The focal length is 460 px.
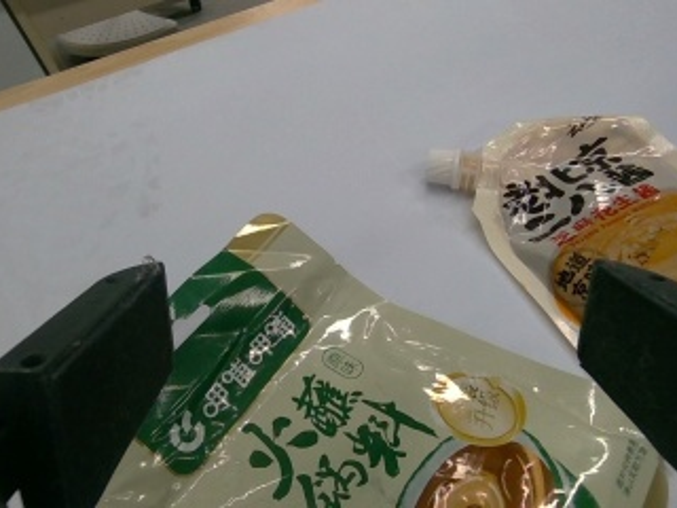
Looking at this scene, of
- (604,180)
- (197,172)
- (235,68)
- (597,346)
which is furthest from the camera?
(235,68)

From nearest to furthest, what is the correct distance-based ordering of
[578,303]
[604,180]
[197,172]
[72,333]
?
[72,333] < [578,303] < [604,180] < [197,172]

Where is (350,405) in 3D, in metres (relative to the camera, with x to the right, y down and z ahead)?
(0.004, 0.055, 0.166)

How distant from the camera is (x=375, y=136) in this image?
0.278 m

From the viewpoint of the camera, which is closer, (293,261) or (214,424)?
(214,424)

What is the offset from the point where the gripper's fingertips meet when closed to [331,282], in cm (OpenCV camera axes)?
(-1.0, 0.6, 8.7)

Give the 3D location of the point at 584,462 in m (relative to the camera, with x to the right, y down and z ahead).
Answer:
(0.079, 0.067, 0.148)

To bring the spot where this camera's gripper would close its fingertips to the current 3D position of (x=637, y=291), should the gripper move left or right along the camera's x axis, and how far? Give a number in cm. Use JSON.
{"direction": "right", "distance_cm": 4.4}

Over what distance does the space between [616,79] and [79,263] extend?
33.8 centimetres

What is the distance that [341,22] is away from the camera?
1.267 ft

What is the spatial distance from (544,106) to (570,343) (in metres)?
0.165

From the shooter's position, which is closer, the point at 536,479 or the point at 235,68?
the point at 536,479

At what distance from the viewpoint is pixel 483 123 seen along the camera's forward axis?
277 millimetres

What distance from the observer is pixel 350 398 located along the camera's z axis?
0.553ft

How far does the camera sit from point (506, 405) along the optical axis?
0.505ft

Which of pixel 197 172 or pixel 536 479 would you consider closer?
pixel 536 479

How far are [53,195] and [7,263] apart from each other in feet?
0.170

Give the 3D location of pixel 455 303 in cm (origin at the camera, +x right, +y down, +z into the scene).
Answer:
(5.0, 2.1, 19.6)

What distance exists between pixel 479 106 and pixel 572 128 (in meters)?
0.072

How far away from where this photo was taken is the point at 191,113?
0.312 m

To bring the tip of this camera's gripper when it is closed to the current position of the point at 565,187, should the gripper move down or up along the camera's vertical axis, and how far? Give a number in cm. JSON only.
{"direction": "up", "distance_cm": 3.7}

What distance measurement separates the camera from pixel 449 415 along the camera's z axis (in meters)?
0.153

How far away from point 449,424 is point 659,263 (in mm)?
99

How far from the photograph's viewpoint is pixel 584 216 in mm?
199

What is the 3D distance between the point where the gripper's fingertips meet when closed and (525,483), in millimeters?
80

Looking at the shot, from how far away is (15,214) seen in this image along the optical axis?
0.844ft

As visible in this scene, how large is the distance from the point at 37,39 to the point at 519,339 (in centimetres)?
138.7
